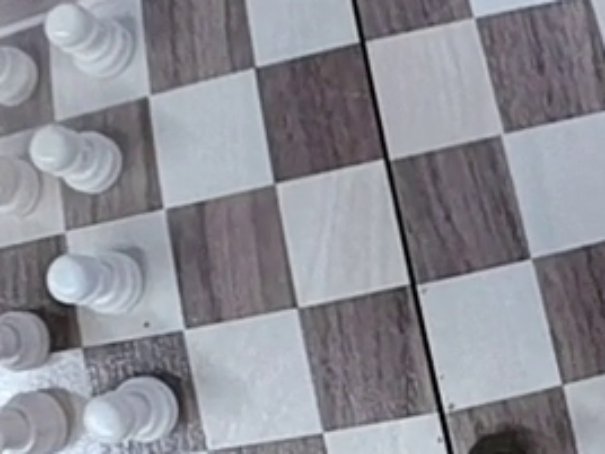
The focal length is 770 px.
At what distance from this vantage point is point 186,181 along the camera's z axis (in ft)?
0.634

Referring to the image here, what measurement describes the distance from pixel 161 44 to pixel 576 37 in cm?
10.8

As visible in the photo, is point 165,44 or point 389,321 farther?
point 165,44

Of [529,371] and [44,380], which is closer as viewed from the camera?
[529,371]

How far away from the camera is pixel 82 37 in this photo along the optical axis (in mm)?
179

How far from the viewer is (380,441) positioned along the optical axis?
17.6 cm

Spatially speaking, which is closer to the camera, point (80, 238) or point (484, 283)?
point (484, 283)

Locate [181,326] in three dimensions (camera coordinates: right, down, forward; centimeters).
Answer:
(-3.0, 2.5, 19.0)

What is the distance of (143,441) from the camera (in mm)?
183

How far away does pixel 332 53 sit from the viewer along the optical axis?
18.8cm

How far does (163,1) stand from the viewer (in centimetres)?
20.0

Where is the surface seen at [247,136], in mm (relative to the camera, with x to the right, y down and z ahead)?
(-14, -22, 191)

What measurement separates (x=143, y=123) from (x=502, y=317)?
0.103 m

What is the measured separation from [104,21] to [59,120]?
31 millimetres

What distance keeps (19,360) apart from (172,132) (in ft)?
0.236

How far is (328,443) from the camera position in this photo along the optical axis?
17.9cm

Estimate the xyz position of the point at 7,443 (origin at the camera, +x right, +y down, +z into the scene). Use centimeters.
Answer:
(-7.4, 5.4, 17.8)

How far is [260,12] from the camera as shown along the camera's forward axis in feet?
0.635

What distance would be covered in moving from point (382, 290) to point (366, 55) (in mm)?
58

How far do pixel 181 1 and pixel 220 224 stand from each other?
0.061 metres

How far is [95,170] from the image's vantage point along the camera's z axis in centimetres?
18.9
